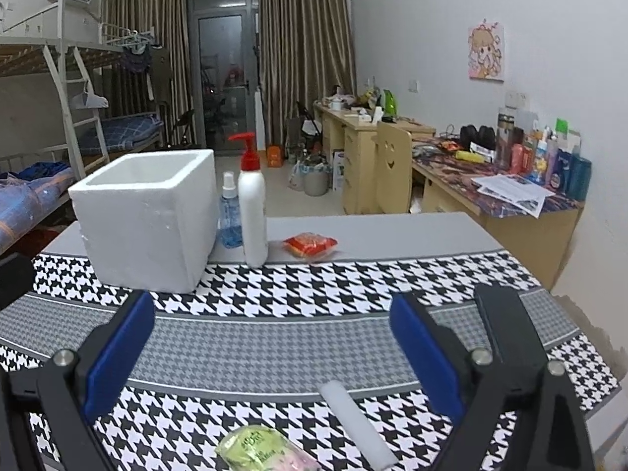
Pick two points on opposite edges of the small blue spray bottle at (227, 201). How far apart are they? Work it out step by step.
Actual size: about 13.2 cm
Edges: (225, 172), (231, 248)
Size in pixels = sqrt((231 - 225)^2 + (248 - 172)^2) = 76 px
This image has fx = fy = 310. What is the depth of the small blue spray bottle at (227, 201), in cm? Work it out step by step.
Depth = focal length * actual size / size in pixels = 310 * 13.2 / 76 = 53.8 cm
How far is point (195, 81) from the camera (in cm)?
370.3
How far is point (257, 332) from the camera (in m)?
0.339
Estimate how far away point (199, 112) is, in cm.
388.9
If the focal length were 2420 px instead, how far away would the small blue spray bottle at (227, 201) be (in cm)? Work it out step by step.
Depth = focal length * actual size / size in pixels = 2420 * 13.2 / 76 = 420.3 cm
